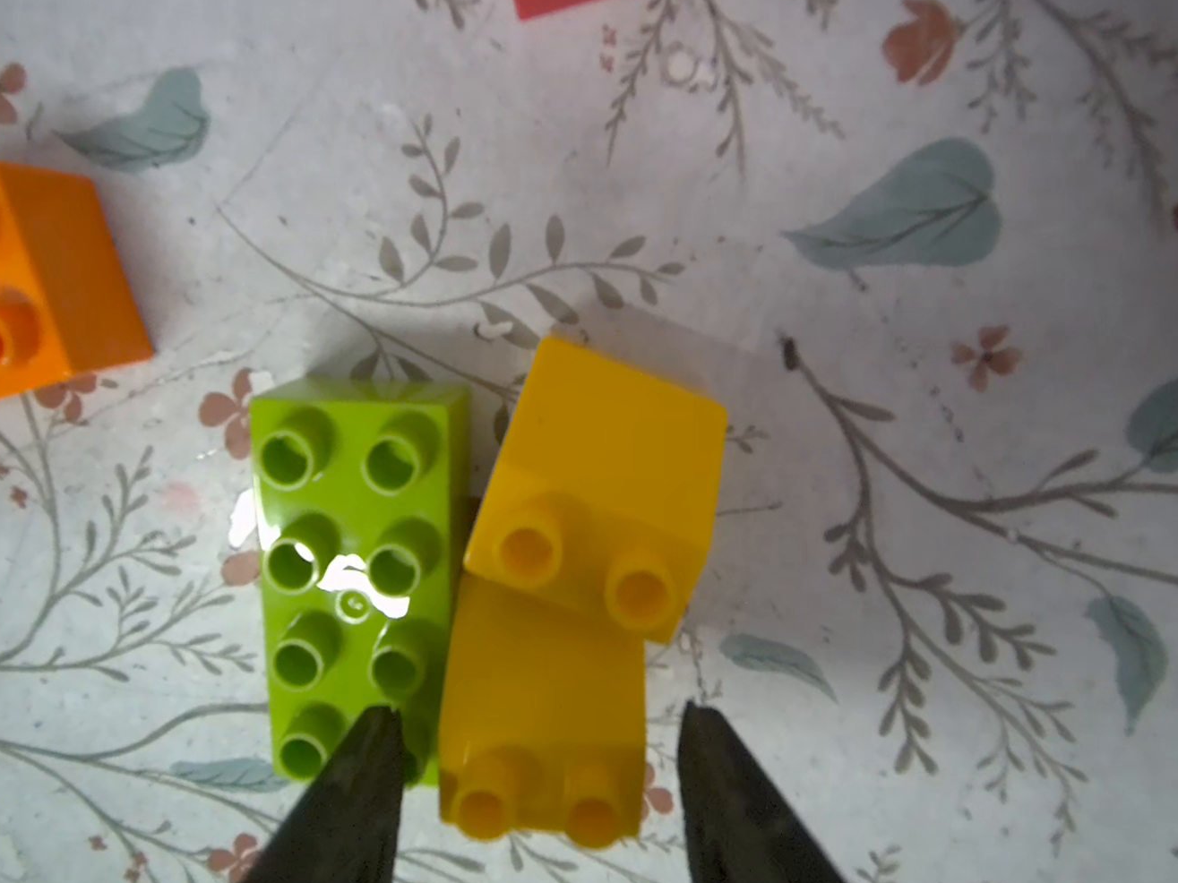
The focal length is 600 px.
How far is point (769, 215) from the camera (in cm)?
10.2
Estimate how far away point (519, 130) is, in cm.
10.2
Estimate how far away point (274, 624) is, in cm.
9.7
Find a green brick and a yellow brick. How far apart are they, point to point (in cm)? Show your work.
Green brick: pixel (361, 453), depth ≈ 9.2 cm
Yellow brick: pixel (599, 498), depth ≈ 8.1 cm
Gap in the image plane ≈ 3.6 cm
Depth gap = 9.2 − 8.1 = 1.1 cm
Straight-line distance = √(gap in the image plane² + depth gap²) = √(3.6² + 1.1²) = 3.8 cm
